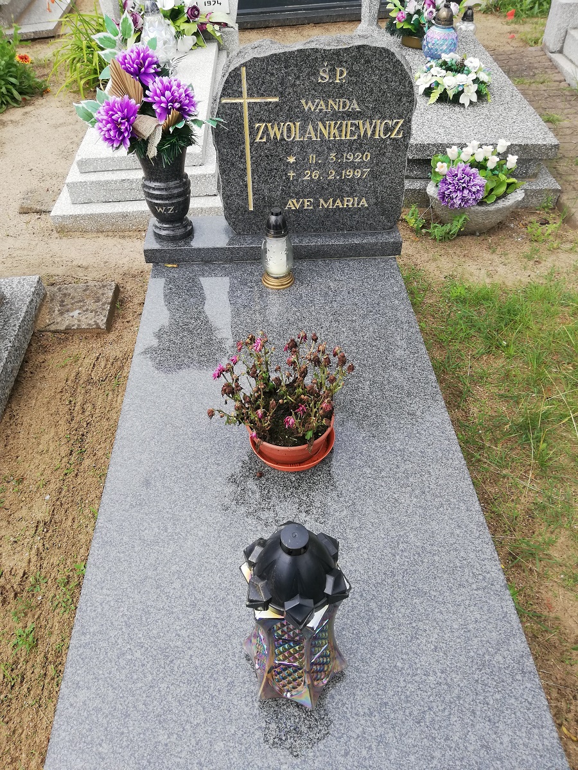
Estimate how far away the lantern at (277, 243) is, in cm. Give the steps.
Edges: (276, 207), (278, 289)
True size ≈ 24.8 cm
Size in pixels = √((278 − 276)² + (289 − 207)²) = 82 px
Focal length ≈ 600 px
Depth = focal length × true size ÷ size in pixels = 600 × 24.8 ÷ 82 = 181.5 cm
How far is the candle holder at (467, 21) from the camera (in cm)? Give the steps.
Edges: (468, 6), (468, 32)
True size ≈ 17.1 cm
Size in pixels = 32 − 6 = 26 px
Depth = focal length × true size ÷ size in pixels = 600 × 17.1 ÷ 26 = 394.6 cm
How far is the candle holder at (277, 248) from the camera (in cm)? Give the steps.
Edges: (276, 207), (278, 289)
True size ≈ 24.8 cm
Size in pixels = √((278 − 276)² + (289 − 207)²) = 82 px
Depth = focal length × true size ÷ size in pixels = 600 × 24.8 ÷ 82 = 181.5 cm
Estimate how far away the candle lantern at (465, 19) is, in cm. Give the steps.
Edges: (468, 6), (468, 32)
True size ≈ 17.1 cm
Size in pixels = 32 − 6 = 26 px
Depth = focal length × true size ÷ size in pixels = 600 × 17.1 ÷ 26 = 394.6 cm
